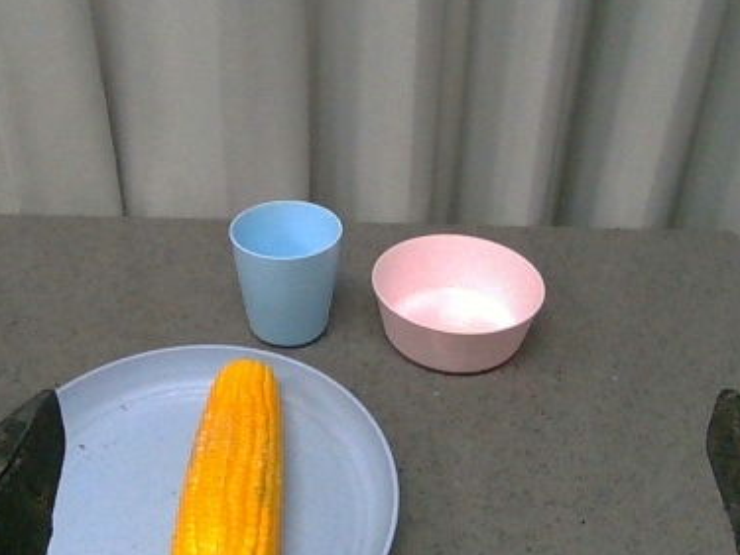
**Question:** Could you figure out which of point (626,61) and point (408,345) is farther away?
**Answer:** Point (626,61)

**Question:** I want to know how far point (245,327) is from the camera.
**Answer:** 57.5 cm

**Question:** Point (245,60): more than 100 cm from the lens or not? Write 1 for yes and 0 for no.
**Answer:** 0

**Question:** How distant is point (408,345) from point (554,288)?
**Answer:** 15.7 cm

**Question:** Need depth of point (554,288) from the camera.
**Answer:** 63.6 cm

